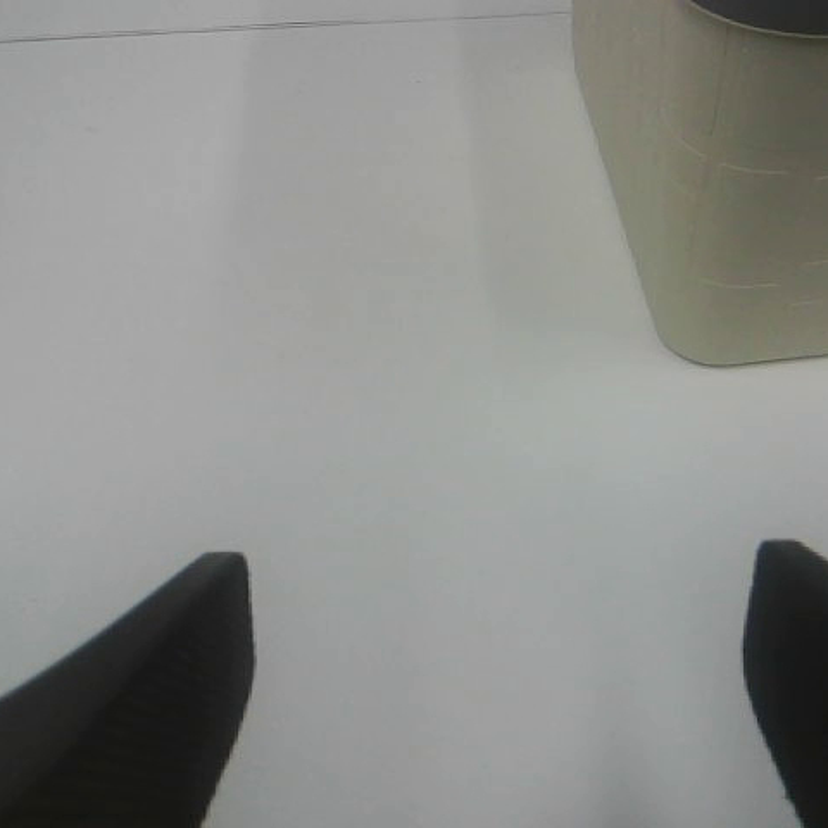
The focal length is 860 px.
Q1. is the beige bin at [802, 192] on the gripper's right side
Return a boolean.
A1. true

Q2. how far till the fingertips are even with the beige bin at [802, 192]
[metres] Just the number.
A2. 0.244

